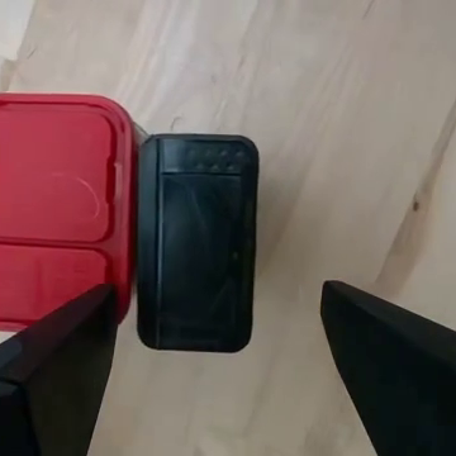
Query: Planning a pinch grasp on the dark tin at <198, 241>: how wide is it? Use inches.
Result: I'd put it at 1.2 in.
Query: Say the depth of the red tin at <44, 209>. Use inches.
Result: It's about 4.1 in away.
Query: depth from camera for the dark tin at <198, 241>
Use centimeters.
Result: Close to 10.3 cm.
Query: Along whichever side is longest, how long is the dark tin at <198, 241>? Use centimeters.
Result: Maybe 5.5 cm.
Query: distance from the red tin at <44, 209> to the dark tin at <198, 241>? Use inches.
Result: They're about 1.6 in apart.
